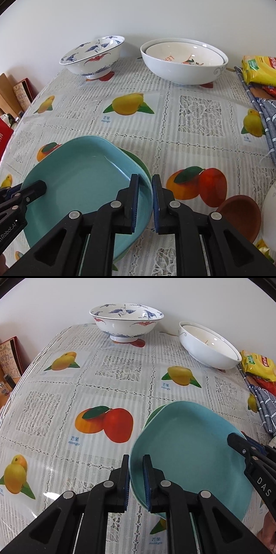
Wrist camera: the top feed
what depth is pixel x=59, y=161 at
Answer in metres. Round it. About 0.15 m.
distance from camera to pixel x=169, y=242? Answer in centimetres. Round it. About 12 cm.
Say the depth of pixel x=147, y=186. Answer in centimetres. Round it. About 11 cm.
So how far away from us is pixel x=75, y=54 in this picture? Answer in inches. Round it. About 12 in.
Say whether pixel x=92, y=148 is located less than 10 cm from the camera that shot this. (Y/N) N.
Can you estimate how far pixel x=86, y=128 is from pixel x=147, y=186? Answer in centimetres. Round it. About 16 cm.
